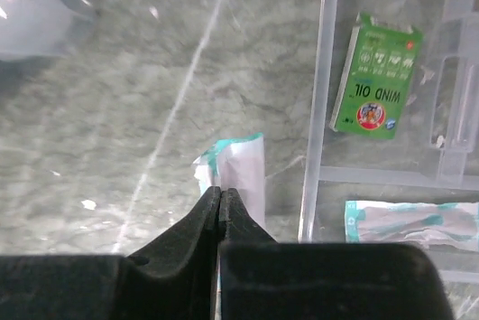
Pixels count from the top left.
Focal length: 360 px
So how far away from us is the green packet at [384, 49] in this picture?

0.18 m

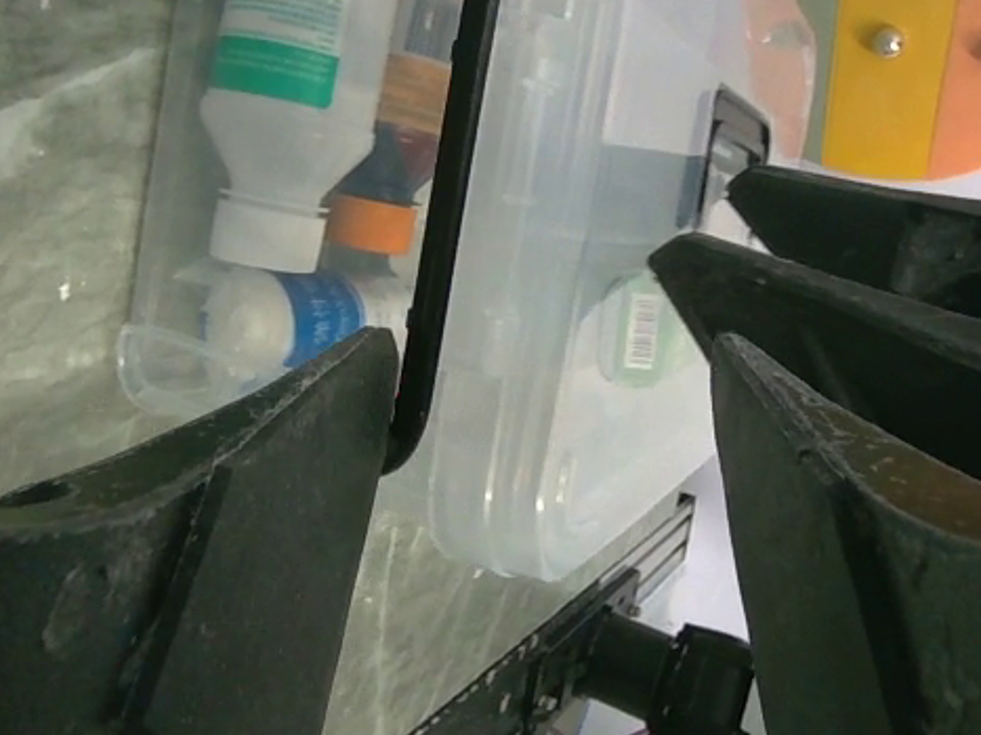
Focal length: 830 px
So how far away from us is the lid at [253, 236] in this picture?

0.22 m

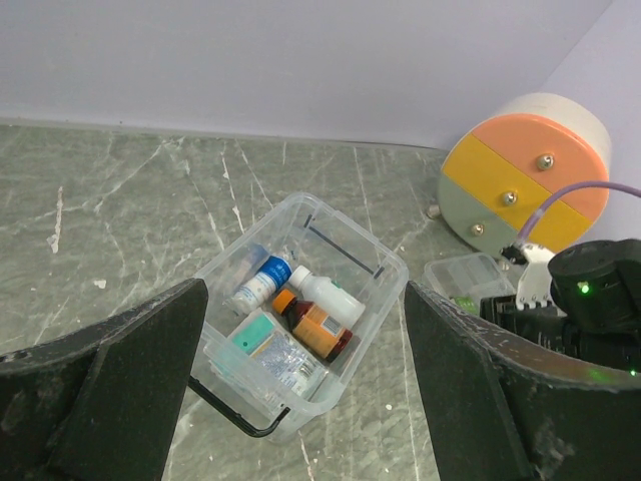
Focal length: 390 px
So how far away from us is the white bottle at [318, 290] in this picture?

0.49 m

